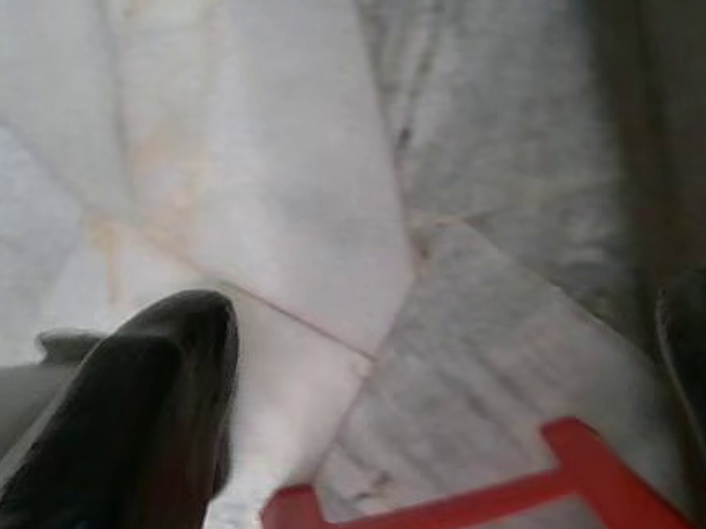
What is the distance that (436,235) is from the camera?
660 millimetres

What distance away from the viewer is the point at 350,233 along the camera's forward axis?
0.652 meters

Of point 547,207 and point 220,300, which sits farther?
point 547,207

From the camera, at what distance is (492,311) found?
0.668 meters

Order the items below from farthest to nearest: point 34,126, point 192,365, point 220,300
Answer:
1. point 34,126
2. point 220,300
3. point 192,365

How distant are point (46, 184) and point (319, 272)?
27.6 centimetres

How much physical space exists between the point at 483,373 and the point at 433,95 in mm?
281

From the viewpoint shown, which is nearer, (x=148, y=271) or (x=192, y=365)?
(x=192, y=365)

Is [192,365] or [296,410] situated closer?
[192,365]

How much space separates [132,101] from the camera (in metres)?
0.632

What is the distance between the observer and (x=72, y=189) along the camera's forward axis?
630 millimetres

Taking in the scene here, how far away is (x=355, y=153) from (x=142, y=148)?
0.206 metres

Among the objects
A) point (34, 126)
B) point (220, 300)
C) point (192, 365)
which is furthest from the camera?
point (34, 126)

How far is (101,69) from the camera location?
62.9cm

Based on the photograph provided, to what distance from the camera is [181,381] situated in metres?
0.074

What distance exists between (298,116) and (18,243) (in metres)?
0.296

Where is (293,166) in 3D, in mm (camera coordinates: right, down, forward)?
(-58, -95, 646)

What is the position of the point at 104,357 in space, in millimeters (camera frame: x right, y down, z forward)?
(-28, 11, 74)

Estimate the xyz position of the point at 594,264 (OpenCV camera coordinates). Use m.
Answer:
(0.245, 0.001, 0.671)

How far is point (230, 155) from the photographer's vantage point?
0.641 m

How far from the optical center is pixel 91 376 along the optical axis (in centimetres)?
7.0

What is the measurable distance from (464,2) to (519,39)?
66 millimetres

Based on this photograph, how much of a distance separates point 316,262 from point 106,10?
0.314 m
